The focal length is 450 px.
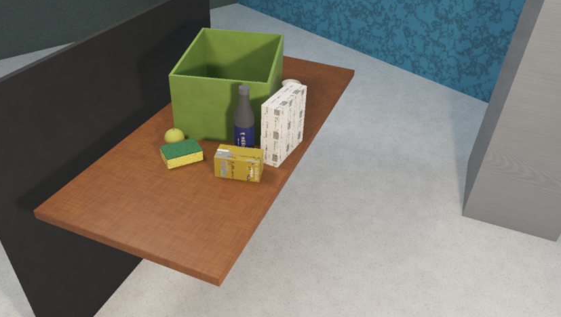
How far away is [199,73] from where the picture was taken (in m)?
1.633

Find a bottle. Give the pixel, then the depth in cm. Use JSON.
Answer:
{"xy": [244, 120], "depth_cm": 129.6}

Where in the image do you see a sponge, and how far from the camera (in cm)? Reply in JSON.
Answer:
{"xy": [181, 153], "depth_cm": 132.6}

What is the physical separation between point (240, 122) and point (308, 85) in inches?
22.61

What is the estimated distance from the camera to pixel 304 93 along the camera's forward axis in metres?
1.361

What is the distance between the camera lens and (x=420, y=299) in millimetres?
1951

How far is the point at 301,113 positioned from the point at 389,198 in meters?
1.263

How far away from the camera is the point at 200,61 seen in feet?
5.363

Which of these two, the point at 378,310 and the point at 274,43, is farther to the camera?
the point at 378,310

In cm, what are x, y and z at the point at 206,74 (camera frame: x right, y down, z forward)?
(-28.5, -32.6, 174.3)

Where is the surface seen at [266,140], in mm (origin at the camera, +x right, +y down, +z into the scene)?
(-39, -53, 1316)

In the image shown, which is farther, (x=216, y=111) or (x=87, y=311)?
(x=87, y=311)

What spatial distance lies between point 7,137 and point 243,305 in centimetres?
111.3

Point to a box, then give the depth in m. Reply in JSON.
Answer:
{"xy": [282, 122], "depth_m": 1.280}

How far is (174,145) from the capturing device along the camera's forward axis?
1358 millimetres

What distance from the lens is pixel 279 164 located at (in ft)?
4.480

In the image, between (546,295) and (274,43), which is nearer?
(274,43)

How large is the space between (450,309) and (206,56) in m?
1.448

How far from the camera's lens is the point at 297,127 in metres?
1.398

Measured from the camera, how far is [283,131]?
4.298 feet
